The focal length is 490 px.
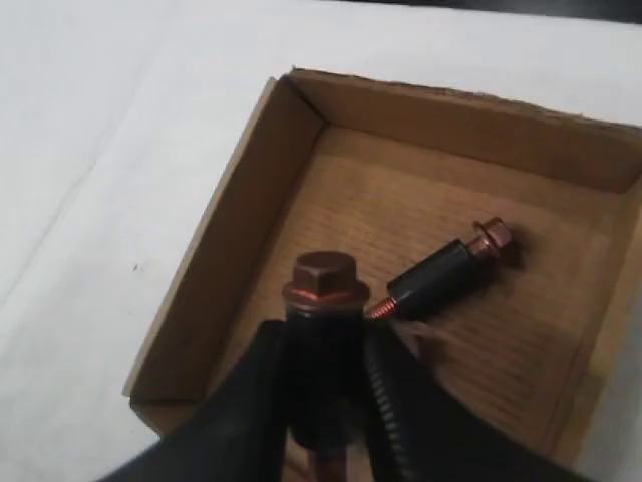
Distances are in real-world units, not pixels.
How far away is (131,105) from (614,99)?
285 millimetres

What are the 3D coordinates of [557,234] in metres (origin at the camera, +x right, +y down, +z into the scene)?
(0.091, 0.006, 0.192)

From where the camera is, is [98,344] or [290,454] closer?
[290,454]

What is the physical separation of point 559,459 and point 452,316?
0.221 ft

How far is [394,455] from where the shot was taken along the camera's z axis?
0.253ft

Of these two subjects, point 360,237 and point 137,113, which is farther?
point 137,113

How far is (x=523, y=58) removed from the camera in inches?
8.79

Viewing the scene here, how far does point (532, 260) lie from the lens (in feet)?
0.635

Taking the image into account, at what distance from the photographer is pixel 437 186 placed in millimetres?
220

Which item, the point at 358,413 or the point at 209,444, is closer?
the point at 209,444

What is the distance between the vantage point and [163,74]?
333 millimetres

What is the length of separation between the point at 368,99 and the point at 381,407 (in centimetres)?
15.4

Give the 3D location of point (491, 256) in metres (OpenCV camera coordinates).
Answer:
(0.067, 0.015, 0.194)

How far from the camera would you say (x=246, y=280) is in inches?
9.40

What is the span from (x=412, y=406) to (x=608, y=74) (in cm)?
18.5

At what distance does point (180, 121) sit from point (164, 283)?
0.104m

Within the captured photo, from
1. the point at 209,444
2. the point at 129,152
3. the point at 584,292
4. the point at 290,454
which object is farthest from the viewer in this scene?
the point at 129,152

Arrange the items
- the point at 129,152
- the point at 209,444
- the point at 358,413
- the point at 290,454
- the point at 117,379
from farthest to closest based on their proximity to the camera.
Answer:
1. the point at 129,152
2. the point at 117,379
3. the point at 290,454
4. the point at 358,413
5. the point at 209,444

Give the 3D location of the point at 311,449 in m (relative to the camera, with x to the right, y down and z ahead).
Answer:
(-0.002, 0.049, 0.106)

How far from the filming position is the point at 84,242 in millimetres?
316

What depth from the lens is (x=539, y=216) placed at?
0.648 ft

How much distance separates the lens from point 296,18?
29.4 centimetres

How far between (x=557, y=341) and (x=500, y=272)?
32 millimetres
